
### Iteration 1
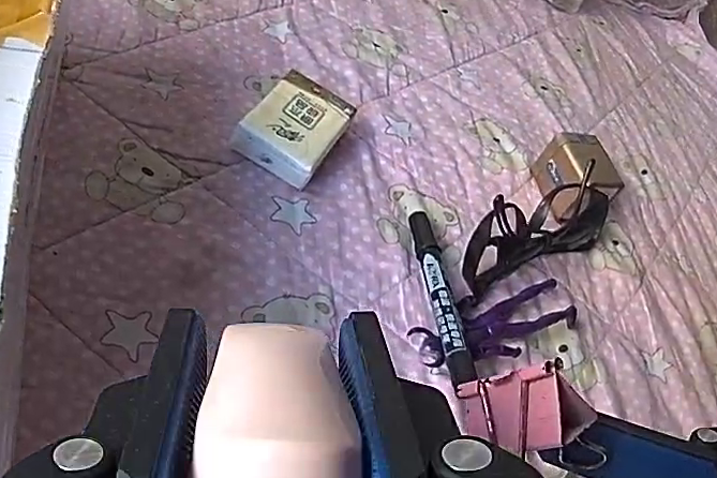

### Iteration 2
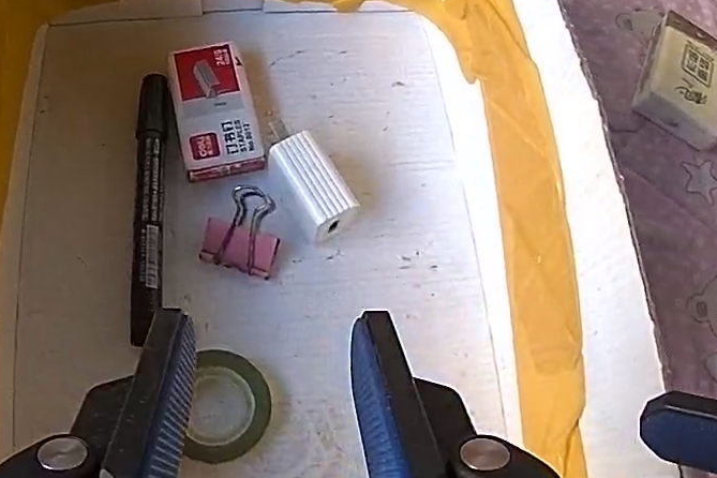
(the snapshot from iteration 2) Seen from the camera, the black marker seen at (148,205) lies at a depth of 30 cm.
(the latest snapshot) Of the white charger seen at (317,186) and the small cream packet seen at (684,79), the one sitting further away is the small cream packet.
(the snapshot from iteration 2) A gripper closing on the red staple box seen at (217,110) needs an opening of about 4 cm.
